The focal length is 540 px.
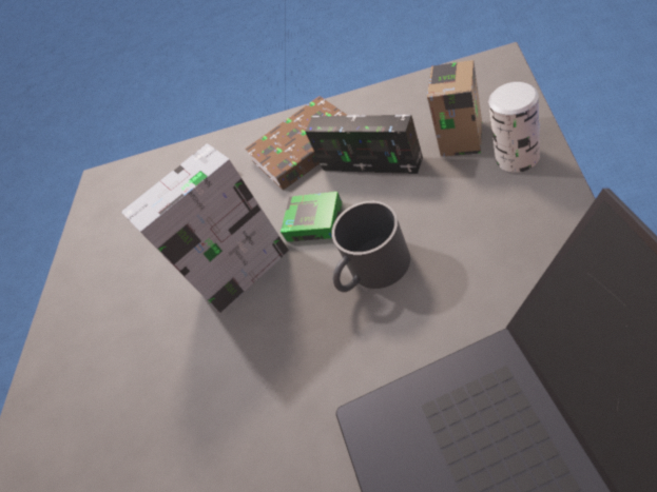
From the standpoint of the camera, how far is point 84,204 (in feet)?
3.640

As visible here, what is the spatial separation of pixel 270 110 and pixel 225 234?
1.851 m

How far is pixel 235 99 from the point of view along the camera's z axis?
2.647m

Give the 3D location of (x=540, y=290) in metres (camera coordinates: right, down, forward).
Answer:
(0.238, 0.050, 0.588)

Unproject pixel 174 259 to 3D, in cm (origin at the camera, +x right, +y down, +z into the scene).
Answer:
(-20.1, 1.8, 72.4)

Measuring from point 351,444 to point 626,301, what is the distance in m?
0.339

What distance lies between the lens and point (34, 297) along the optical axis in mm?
2237

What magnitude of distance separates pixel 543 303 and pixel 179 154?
0.794 metres

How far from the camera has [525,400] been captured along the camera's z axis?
23.04 inches

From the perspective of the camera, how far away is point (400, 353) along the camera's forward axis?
0.686 metres

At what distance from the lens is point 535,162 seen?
786mm

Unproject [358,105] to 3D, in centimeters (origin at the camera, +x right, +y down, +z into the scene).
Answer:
(5.7, -26.6, 102.1)

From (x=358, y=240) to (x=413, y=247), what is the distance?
3.27 inches

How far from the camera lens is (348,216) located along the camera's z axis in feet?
2.480

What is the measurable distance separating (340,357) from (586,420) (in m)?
0.308

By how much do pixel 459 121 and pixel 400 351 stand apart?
36.0 centimetres

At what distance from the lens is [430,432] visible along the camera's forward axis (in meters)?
0.601

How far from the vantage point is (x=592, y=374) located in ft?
1.719
